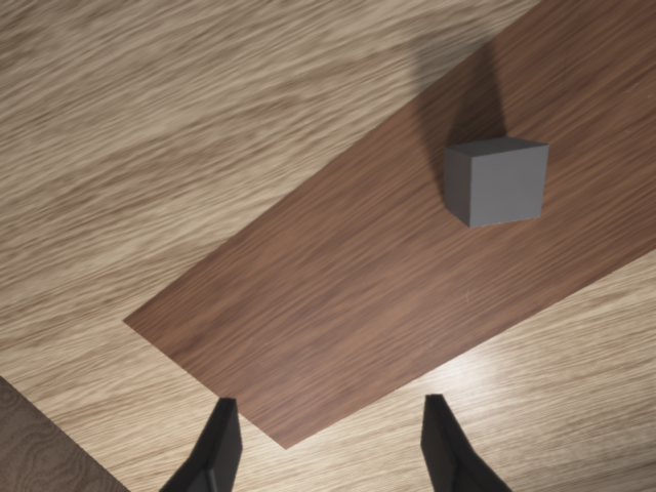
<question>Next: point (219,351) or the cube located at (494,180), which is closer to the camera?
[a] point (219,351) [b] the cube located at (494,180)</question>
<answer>b</answer>
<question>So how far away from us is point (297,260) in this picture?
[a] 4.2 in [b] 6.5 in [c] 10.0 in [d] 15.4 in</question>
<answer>c</answer>
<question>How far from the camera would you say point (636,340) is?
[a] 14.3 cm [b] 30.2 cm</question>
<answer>b</answer>
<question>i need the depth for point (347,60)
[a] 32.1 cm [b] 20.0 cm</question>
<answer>b</answer>
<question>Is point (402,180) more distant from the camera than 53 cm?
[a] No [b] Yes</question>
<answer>a</answer>
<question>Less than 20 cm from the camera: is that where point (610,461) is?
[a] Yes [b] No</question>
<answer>b</answer>
